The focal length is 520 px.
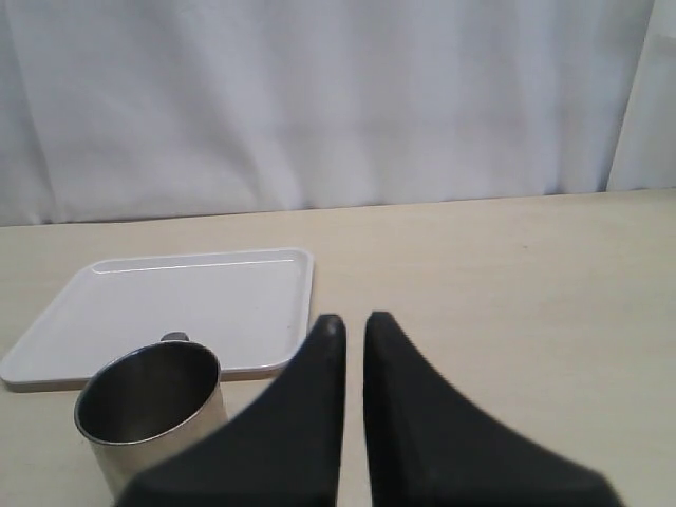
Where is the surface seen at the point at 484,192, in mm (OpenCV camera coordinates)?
(205, -55, 727)

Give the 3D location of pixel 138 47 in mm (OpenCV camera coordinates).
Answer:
(-237, -222, 629)

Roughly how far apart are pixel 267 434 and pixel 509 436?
3.1 centimetres

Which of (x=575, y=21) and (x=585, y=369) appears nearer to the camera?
(x=585, y=369)

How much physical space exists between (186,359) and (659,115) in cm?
64.2

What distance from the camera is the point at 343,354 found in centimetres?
9.6

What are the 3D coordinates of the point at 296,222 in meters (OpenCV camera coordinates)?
(-0.056, -0.014, 0.710)

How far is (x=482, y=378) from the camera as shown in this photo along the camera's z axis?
420mm

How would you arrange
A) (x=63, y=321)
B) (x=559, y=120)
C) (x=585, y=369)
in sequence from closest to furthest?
(x=585, y=369), (x=63, y=321), (x=559, y=120)

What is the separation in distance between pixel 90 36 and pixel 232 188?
248 mm

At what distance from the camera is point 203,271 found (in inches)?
23.66

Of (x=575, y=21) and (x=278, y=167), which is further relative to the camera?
(x=278, y=167)

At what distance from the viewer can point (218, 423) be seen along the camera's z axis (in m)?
0.314

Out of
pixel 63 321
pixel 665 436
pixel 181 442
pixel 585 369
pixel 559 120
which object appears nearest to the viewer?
pixel 181 442

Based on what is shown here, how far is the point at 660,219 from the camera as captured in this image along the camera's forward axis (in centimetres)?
64.4

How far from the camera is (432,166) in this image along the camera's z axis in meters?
0.705

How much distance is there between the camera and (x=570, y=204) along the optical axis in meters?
0.701

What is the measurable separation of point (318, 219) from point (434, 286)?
225mm

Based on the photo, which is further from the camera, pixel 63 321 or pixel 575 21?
pixel 575 21

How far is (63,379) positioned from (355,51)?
464mm

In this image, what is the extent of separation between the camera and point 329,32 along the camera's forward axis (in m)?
0.617

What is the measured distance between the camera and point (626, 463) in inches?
13.49

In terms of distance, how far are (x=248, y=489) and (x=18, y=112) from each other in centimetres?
76.0
